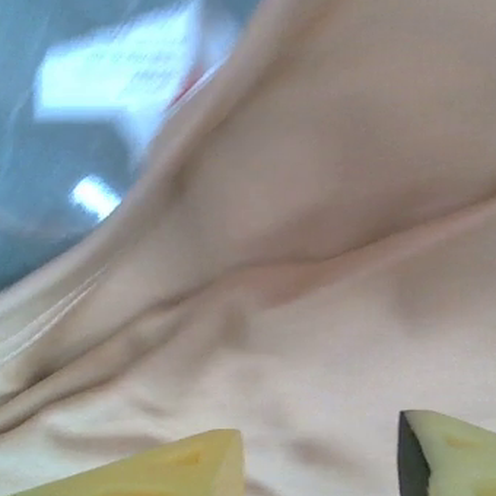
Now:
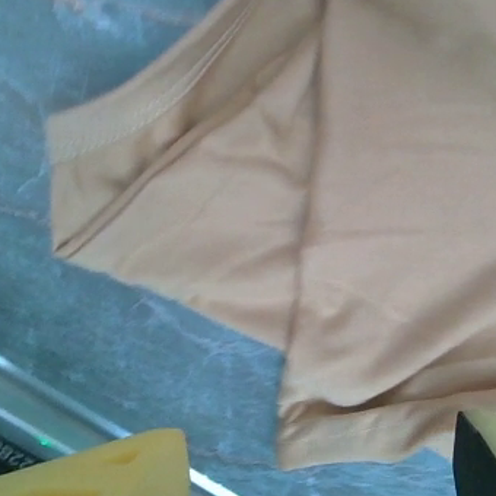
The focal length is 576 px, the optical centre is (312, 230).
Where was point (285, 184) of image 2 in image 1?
hidden
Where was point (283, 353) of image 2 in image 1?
out of view
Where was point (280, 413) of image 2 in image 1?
out of view
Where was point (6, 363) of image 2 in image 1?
out of view
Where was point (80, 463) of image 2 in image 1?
on the gripper
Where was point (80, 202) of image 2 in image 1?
out of view
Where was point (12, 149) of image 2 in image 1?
out of view
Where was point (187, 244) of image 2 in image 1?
out of view
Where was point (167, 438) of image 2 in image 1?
on the gripper
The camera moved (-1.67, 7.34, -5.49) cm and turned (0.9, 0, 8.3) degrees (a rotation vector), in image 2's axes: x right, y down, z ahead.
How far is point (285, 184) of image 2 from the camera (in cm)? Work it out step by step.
Match in image 1: hidden, so can't triangulate
Depth by eye ≈ 18.6 cm
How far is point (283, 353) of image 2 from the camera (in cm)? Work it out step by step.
Match in image 1: out of view, so can't triangulate
Depth by eye ≈ 20.5 cm
